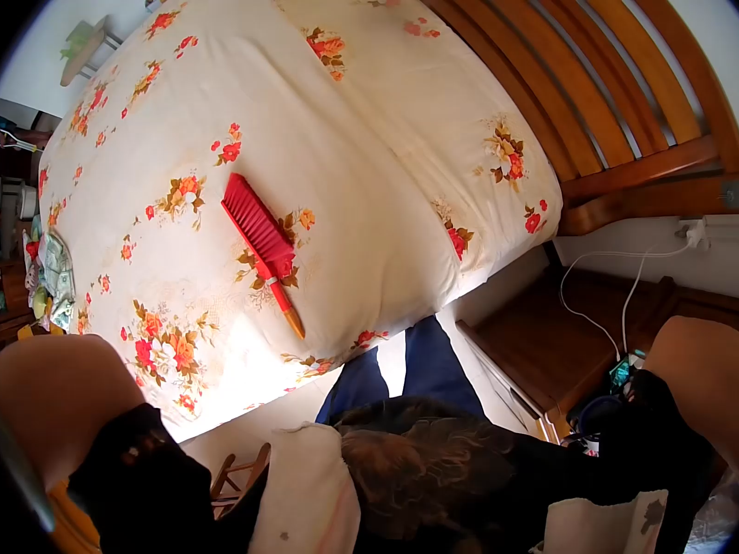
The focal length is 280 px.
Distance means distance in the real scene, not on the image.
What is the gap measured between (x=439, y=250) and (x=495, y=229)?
6.62 inches

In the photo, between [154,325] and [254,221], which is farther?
[154,325]

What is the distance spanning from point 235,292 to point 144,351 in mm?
487

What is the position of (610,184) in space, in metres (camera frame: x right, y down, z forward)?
(0.600, -0.230, 0.489)

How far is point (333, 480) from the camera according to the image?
172 mm

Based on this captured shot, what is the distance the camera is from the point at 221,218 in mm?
697

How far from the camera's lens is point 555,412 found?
0.502 meters

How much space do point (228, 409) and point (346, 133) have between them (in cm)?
92.1

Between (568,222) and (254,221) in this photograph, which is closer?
(254,221)

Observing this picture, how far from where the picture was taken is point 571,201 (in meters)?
0.677

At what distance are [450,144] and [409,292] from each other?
40.8 cm

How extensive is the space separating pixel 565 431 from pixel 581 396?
101 millimetres

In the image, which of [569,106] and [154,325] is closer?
[569,106]

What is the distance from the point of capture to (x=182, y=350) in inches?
28.60

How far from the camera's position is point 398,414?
42.0cm

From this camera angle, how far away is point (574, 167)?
56.1cm

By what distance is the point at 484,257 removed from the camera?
71.8cm

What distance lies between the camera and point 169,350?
0.731m

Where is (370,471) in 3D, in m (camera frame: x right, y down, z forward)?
(-0.002, 0.169, 0.204)

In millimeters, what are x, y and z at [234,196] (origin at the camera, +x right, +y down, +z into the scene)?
(-351, -203, 650)

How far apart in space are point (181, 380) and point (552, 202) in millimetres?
1284
